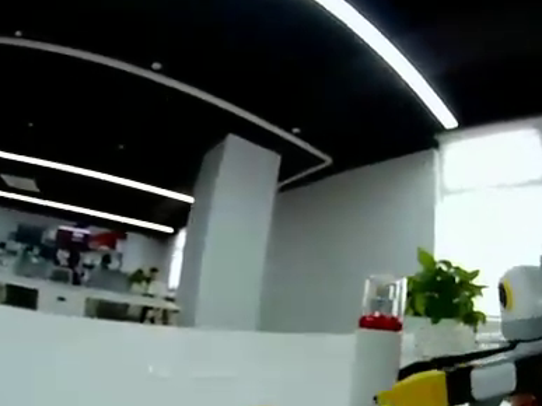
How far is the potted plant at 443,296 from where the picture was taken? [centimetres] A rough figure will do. 83
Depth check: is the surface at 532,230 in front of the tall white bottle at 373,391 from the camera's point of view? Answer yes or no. No.
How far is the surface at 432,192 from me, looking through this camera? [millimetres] 2383
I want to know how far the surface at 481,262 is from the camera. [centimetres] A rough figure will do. 184
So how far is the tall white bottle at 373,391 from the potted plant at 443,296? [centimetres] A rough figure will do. 83
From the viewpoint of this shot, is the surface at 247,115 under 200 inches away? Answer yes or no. Yes.
